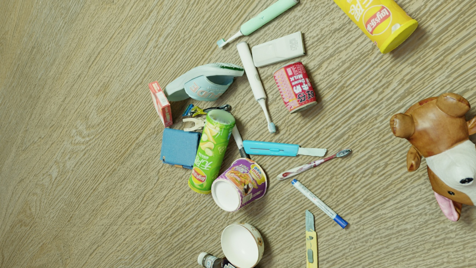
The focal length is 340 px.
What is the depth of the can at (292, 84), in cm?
70.8
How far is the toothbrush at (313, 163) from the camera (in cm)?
73.8
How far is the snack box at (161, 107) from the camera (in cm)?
91.3
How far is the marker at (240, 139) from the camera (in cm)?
84.4
